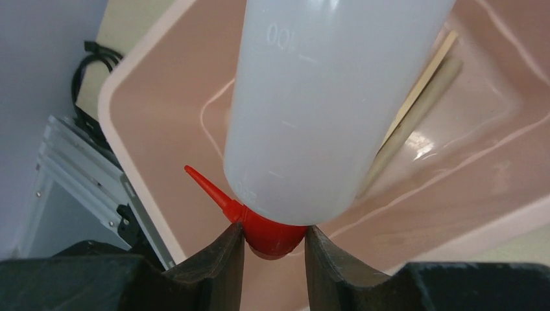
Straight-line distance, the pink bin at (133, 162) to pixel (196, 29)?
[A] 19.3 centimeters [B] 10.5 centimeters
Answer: [B]
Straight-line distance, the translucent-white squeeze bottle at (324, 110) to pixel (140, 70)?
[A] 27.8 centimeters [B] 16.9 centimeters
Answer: [B]
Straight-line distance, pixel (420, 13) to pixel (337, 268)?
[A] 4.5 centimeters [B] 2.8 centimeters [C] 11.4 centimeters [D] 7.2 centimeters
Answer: [D]
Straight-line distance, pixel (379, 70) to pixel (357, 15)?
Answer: 1.6 centimeters
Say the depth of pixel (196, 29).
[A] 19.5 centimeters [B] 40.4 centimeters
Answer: [A]
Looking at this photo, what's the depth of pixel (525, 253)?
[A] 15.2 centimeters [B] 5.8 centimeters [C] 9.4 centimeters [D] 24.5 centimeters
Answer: [D]
